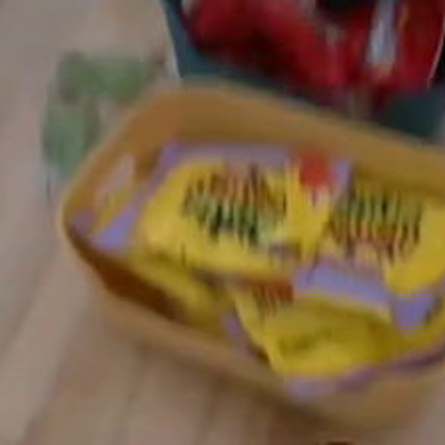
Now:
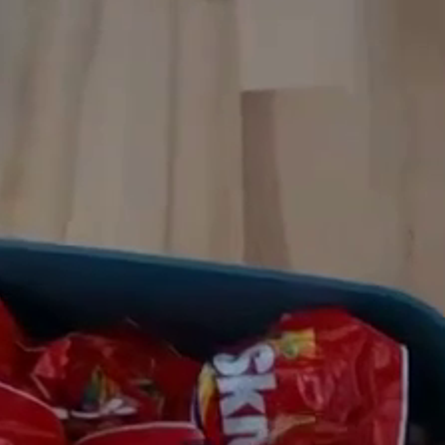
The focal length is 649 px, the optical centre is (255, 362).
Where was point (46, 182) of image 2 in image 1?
out of view
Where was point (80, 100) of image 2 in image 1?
out of view
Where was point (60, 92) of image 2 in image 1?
out of view
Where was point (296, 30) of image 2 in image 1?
out of view
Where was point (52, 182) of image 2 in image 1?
out of view
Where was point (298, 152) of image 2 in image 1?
out of view
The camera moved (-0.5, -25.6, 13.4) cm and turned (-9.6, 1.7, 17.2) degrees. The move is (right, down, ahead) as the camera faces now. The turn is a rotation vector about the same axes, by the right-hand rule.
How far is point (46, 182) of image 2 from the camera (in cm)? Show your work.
Match in image 1: out of view, so can't triangulate
Depth by eye ≈ 23.9 cm
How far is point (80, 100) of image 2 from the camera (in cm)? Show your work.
Match in image 1: out of view, so can't triangulate
Depth by eye ≈ 25.1 cm
